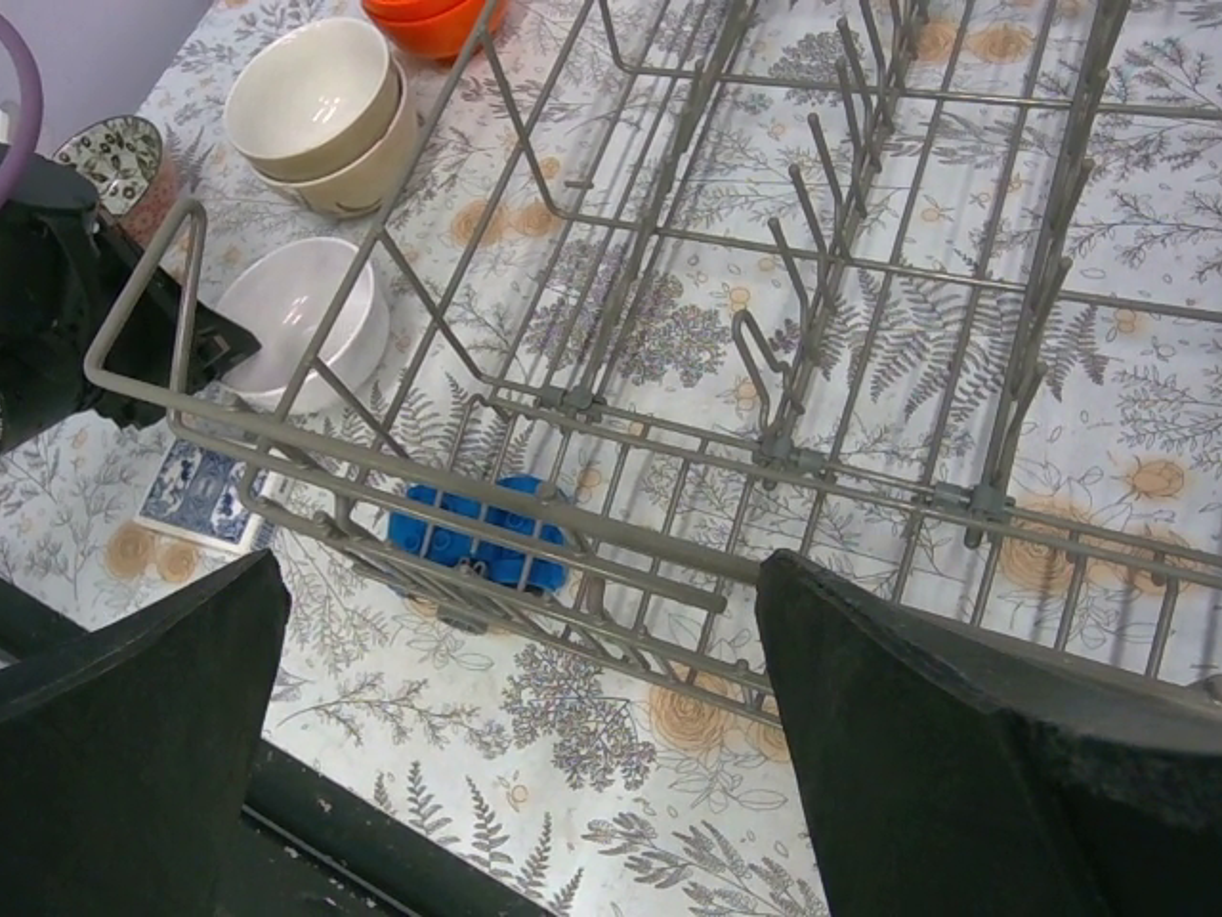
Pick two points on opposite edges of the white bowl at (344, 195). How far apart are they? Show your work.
True span ≈ 9.3 cm
Opposite edges: (303, 205), (415, 111)
Span in pixels = √((415 - 303)² + (205 - 111)²) = 146 px
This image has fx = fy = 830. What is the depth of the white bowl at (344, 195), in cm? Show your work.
Distance = focal length · true span / span in pixels = 830 · 9.3 / 146 = 52.9 cm
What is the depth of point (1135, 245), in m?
0.402
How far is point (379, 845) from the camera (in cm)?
40.5
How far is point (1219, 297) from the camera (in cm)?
38.1
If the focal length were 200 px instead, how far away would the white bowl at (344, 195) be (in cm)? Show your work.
Distance = focal length · true span / span in pixels = 200 · 9.3 / 146 = 12.7 cm
